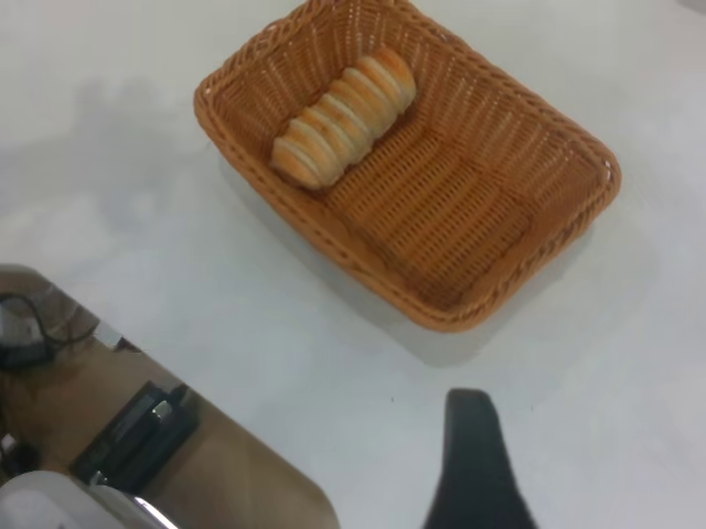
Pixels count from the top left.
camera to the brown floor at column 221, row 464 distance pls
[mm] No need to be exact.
1376 millimetres
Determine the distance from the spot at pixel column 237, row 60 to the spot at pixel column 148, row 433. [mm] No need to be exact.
990 millimetres
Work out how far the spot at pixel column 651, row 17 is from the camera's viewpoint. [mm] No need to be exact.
650 millimetres
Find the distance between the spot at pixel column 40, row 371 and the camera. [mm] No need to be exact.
1470 millimetres
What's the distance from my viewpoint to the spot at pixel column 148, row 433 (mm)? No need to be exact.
1340 millimetres
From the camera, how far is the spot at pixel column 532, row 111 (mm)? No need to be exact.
517 millimetres
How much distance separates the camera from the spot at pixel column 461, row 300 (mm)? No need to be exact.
534 millimetres
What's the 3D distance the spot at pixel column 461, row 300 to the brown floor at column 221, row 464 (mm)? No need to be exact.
985 millimetres
